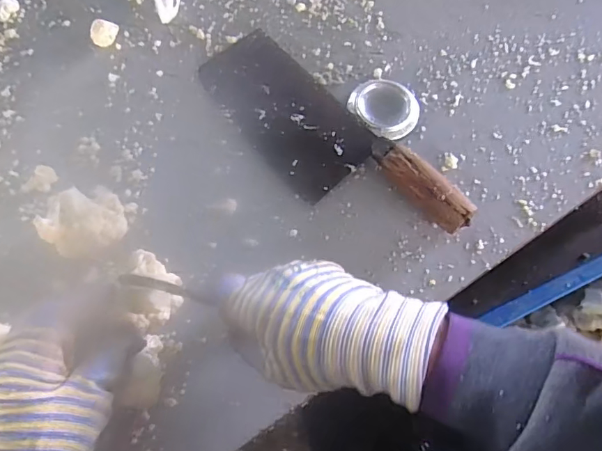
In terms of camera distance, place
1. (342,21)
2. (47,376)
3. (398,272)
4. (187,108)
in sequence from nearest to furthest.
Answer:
1. (47,376)
2. (398,272)
3. (187,108)
4. (342,21)

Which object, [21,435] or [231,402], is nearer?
[21,435]

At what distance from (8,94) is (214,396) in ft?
1.06

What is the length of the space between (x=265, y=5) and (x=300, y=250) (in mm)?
258

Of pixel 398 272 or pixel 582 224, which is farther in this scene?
pixel 582 224

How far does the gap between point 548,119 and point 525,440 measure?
313 millimetres

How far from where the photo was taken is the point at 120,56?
1.416ft

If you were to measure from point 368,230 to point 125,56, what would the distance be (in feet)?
0.91

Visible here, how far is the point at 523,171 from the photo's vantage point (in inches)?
15.98

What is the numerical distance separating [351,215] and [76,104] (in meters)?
0.26

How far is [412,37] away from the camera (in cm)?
45.6

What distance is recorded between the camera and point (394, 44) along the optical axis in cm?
45.2

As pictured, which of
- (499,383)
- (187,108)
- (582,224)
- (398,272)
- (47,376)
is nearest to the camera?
(499,383)

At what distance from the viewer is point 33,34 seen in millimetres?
436

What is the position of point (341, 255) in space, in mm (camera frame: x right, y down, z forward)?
(33, 24, 372)

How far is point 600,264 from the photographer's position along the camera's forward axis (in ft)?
1.35

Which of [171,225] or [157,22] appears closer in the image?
[171,225]

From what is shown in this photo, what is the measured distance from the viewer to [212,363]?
13.37 inches

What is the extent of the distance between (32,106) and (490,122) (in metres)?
0.41

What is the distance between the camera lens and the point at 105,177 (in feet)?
1.27

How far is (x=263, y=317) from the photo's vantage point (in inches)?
10.24

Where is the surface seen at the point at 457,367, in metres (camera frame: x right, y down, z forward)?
(0.078, 0.071, 0.231)

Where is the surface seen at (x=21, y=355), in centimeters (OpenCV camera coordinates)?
(-14.9, 7.0, 24.9)
